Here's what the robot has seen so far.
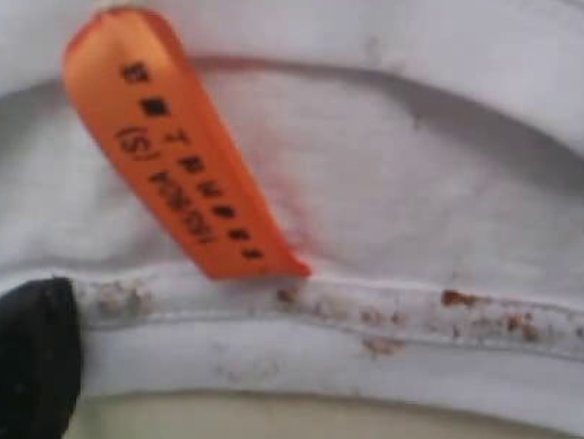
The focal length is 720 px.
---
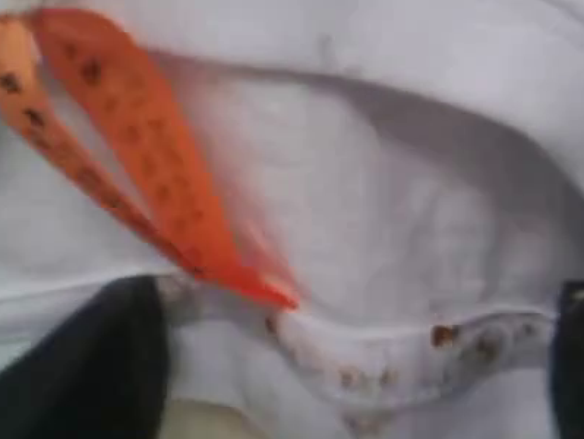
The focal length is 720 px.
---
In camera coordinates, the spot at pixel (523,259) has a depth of 105 mm.
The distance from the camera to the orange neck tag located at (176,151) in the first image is 88 mm.
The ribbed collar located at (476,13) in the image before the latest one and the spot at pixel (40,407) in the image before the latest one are 82 mm apart.
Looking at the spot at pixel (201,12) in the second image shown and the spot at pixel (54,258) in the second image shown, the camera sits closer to the spot at pixel (201,12) in the second image shown.
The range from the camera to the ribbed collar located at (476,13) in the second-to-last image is 82 mm.
